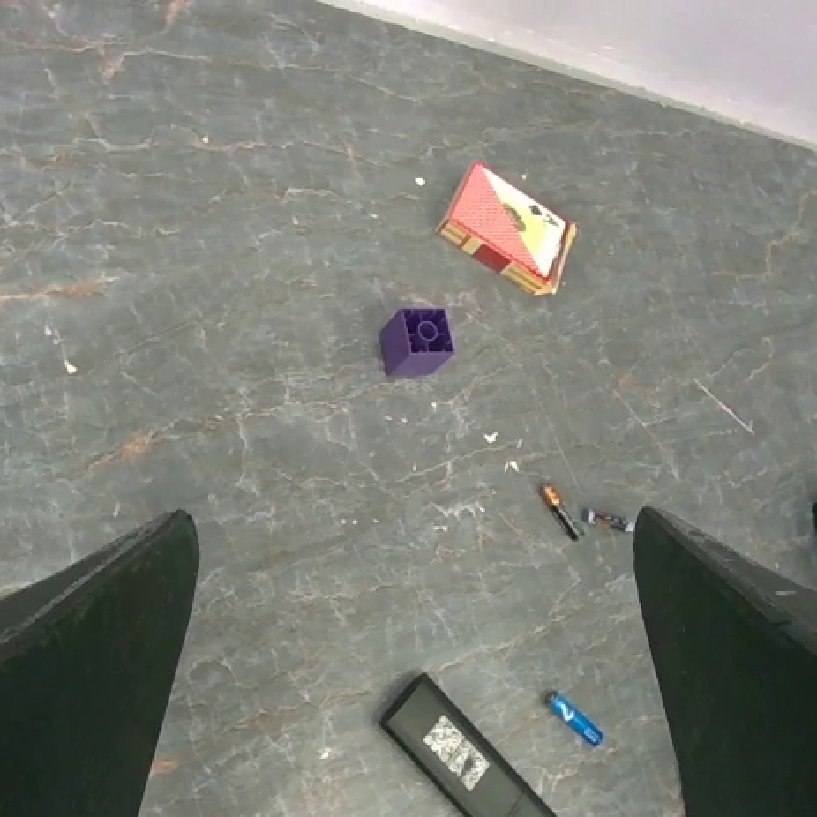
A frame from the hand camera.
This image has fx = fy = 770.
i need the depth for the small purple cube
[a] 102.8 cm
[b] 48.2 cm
[b]
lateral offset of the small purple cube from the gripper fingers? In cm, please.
0.1 cm to the right
